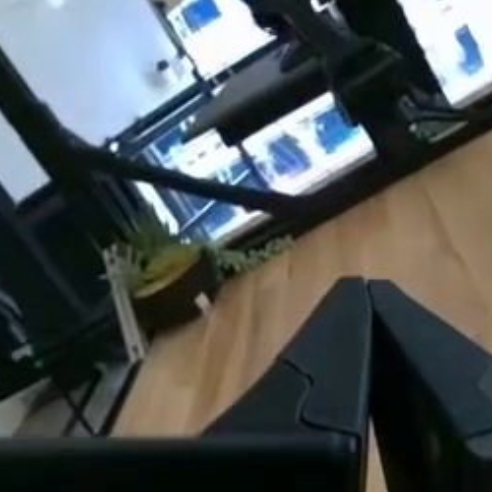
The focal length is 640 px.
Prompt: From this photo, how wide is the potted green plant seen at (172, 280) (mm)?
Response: 100

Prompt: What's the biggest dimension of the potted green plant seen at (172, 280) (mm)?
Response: 146

